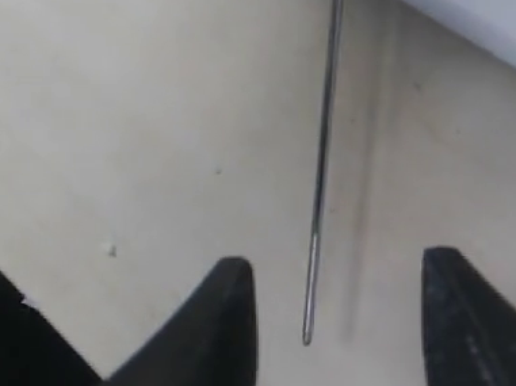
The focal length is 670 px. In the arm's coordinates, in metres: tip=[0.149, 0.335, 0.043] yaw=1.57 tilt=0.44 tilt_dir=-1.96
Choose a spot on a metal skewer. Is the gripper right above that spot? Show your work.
Metal skewer: pixel (335, 35)
Spot straight below the gripper: (411, 230)
Error right in the image ≈ -0.021 m
Error up in the image ≈ 0.047 m
Image right, in the arm's axes = (cos(yaw), sin(yaw)) = (cos(1.57), sin(1.57)) = (0.001, 1.000)
Image up, in the arm's axes = (-sin(yaw), cos(yaw)) = (-1.000, 0.001)
Move = error right * image right + error up * image up = -0.021 * (0.001, 1.000) + 0.047 * (-1.000, 0.001) = (-0.047, -0.021) m
Goal = tip + move = (0.149, 0.335) + (-0.047, -0.021) = (0.102, 0.314) m
Distance to move = sqrt((-0.047)^2 + (-0.021)^2) = 0.051 m
Lined up (within 0.02 m)? 0.051 >= 0.02, so no
